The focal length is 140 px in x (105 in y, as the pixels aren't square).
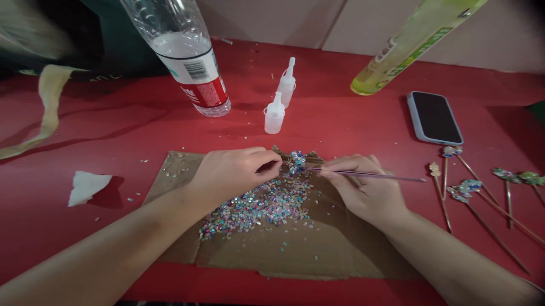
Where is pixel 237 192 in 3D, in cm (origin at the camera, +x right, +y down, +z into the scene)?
(-3.6, 6.0, 16.2)

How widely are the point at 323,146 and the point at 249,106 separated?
18.1 centimetres

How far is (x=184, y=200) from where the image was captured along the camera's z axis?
14.2 cm

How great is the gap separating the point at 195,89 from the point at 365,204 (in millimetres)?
278

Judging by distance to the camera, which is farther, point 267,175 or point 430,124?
point 430,124

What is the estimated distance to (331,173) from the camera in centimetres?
15.5

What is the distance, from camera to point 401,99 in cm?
31.1

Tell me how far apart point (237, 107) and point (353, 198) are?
27.7 cm

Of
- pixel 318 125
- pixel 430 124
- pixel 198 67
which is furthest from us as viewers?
pixel 430 124

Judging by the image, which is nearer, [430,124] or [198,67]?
[198,67]

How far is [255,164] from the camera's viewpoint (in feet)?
0.512

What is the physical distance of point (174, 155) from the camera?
215 mm

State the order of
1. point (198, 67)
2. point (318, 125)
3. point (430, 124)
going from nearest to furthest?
point (198, 67) < point (318, 125) < point (430, 124)

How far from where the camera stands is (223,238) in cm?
16.9

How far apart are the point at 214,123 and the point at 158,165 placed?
0.422 ft

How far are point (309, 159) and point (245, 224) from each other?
0.154 meters

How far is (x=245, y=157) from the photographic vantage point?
0.498 ft

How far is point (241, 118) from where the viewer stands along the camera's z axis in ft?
0.865

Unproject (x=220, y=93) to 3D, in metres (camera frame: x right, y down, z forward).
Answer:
(-0.074, -0.125, 0.210)

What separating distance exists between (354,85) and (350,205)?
1.079 ft

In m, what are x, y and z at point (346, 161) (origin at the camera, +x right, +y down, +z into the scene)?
(0.083, 0.010, 0.144)

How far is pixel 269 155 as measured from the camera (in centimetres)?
17.3
